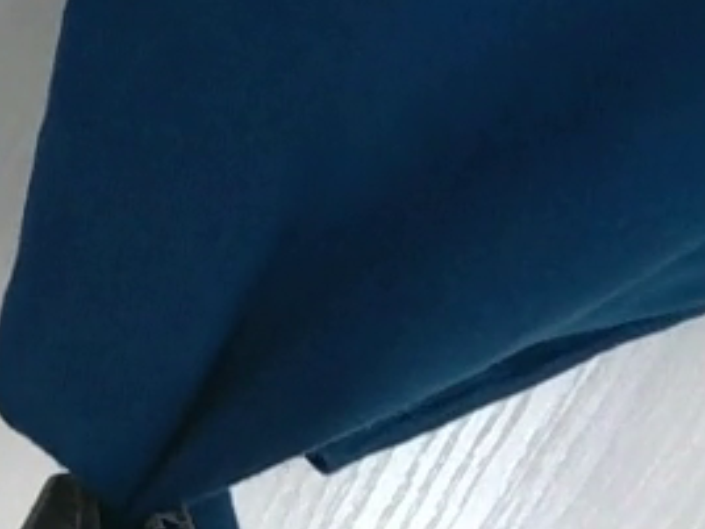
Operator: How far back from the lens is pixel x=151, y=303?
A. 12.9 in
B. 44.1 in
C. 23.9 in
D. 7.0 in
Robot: D.
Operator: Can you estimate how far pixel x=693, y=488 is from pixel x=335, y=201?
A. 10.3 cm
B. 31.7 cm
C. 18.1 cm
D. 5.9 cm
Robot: A.
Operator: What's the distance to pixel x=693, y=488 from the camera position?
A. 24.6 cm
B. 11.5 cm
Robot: A.
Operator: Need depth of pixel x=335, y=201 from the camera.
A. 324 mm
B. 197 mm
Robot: B.
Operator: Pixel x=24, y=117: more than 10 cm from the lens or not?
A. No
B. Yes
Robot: B.
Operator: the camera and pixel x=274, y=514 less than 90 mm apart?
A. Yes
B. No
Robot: B.
